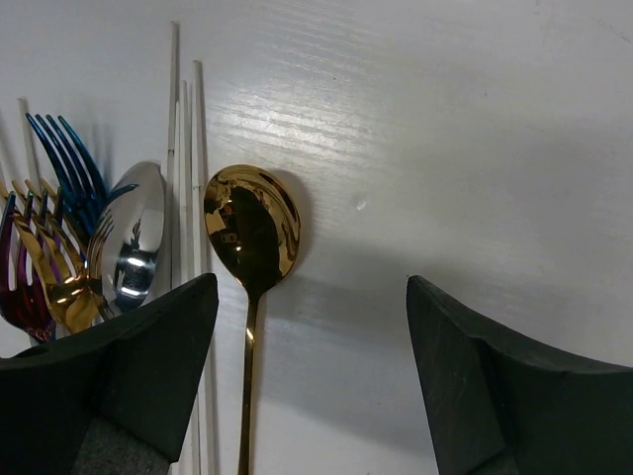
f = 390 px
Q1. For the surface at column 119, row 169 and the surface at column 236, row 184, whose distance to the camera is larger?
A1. The surface at column 119, row 169

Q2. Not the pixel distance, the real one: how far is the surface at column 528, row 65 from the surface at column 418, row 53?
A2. 3.8 centimeters

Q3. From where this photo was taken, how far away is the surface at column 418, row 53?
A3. 14.1 centimeters

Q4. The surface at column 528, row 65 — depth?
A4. 13.5 centimeters

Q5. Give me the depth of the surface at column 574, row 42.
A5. 13.1 centimeters

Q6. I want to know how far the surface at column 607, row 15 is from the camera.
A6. 12.8 centimeters

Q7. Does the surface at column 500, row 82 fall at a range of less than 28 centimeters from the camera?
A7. Yes

